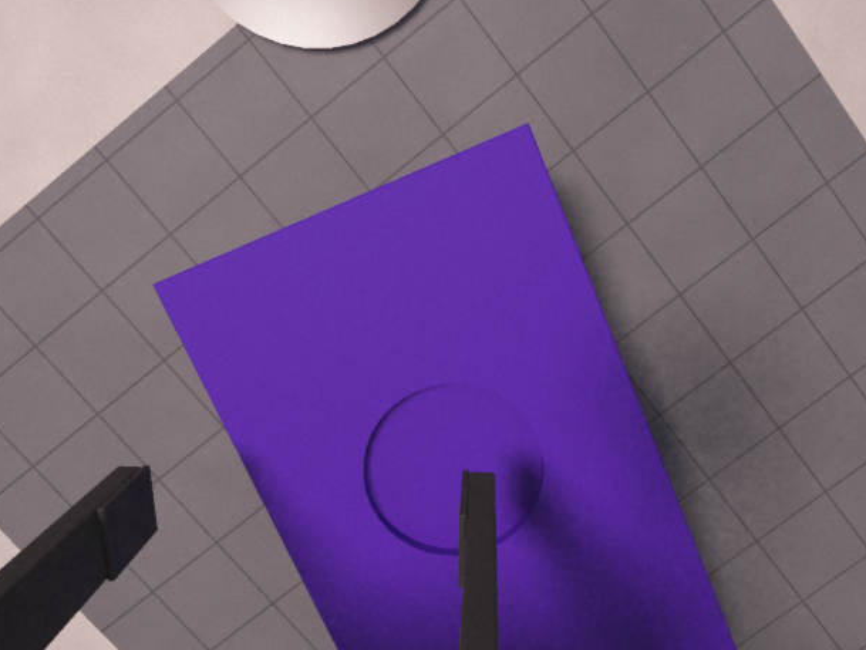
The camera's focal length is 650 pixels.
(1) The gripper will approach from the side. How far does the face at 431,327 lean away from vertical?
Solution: Approx. 90 deg.
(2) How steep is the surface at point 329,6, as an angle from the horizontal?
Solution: Approx. 0 deg.
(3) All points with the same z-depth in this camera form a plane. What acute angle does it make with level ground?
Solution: Approx. 11 deg.
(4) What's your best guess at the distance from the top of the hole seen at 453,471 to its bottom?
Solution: Approx. 4 millimetres.
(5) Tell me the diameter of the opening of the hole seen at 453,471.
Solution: Approx. 48 millimetres.
